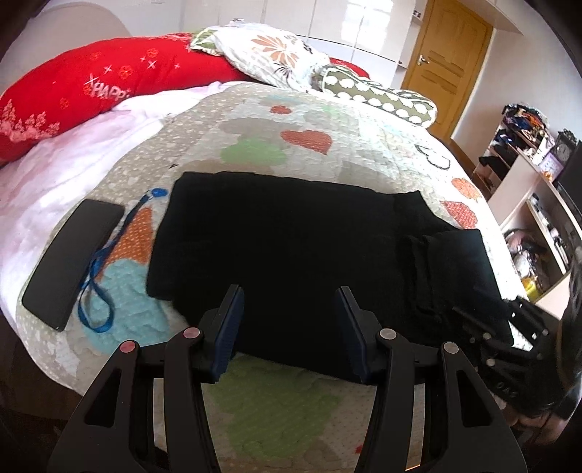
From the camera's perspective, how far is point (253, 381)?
130 mm

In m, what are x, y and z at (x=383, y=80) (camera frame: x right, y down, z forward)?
(0.903, -1.475, 1.591)

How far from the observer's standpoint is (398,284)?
0.17m

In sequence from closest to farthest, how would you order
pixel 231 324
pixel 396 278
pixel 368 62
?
1. pixel 231 324
2. pixel 396 278
3. pixel 368 62

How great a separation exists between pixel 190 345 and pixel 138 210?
0.667 ft

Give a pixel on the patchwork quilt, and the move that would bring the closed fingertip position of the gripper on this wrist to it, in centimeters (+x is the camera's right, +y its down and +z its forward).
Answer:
(291,153), offset (0.5, -16.0, 18.9)

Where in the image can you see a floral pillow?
(273,51)

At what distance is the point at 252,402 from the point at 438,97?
10.846ft

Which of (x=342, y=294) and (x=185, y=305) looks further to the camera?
(x=185, y=305)

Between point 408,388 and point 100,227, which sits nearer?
point 408,388

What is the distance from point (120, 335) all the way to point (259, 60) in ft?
2.27

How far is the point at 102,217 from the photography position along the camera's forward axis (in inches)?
7.36

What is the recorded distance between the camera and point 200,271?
139 mm

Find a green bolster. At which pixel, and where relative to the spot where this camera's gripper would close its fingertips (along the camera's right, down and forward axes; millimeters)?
(382, 98), offset (296, -469, 431)

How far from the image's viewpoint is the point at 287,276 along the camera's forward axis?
15.2 cm

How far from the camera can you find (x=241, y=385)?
0.13m

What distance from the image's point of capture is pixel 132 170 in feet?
0.81

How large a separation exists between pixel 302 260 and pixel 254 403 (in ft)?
0.36

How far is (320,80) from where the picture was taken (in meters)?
0.58

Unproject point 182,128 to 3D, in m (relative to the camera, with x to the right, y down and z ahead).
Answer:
(-0.189, -0.194, 0.335)

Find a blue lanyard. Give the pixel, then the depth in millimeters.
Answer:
[96, 265], 151 millimeters

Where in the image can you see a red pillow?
(91, 91)

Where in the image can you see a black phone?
(69,262)
